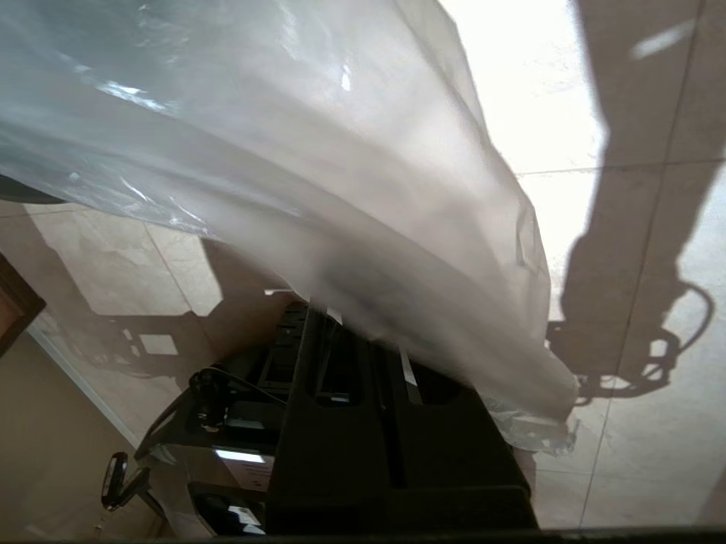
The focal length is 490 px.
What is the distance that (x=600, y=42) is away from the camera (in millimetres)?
419

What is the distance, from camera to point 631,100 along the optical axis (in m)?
0.45

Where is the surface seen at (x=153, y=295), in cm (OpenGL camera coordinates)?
(-33.2, -3.6, -75.2)

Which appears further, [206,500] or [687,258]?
[206,500]

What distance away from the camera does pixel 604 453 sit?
816 millimetres

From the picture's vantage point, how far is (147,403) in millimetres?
994

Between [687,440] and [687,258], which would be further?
[687,440]

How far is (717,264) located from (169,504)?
2.391 feet

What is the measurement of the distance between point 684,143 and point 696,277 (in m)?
0.17

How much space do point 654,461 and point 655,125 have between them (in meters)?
0.59

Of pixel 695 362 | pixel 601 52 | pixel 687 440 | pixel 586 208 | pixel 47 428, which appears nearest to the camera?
pixel 601 52

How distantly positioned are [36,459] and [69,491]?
11.4cm

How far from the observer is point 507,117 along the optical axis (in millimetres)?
473

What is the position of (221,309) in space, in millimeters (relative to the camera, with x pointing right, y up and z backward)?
(-219, -58, -744)

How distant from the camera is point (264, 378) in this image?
1.946 feet

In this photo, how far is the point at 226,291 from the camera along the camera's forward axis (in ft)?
2.33

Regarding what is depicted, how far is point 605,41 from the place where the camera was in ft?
1.37

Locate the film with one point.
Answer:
[293, 151]
